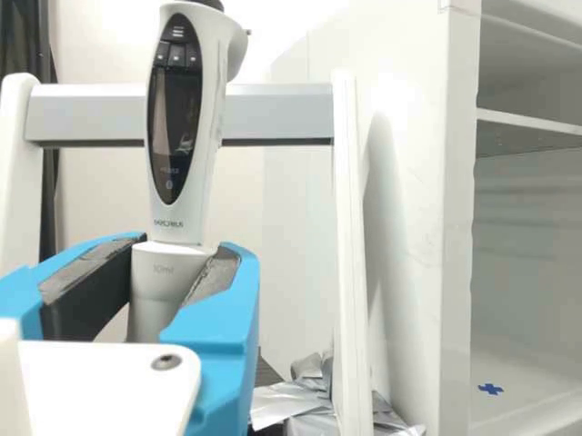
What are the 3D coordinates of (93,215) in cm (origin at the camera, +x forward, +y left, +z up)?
(114.6, 57.8, 0.6)

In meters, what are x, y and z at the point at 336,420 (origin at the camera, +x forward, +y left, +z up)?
(0.306, -0.032, -0.155)

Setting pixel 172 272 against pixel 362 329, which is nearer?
pixel 172 272

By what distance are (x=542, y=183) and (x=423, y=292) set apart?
0.34 m

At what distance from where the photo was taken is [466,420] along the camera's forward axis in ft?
1.03

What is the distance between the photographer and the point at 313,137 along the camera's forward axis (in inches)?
12.78

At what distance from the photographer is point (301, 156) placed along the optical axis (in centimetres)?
48.3

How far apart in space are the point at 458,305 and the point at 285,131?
0.19 meters

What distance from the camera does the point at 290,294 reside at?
509 mm

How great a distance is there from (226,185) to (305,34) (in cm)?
69.7

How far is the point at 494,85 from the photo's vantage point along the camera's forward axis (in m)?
0.56

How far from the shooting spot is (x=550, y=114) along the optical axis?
1.701ft

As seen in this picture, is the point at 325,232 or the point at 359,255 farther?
the point at 325,232

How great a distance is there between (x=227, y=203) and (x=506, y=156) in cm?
74.7

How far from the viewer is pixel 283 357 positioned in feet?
1.73

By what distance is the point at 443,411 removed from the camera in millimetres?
303

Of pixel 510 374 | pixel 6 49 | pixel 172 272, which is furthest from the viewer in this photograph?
pixel 6 49
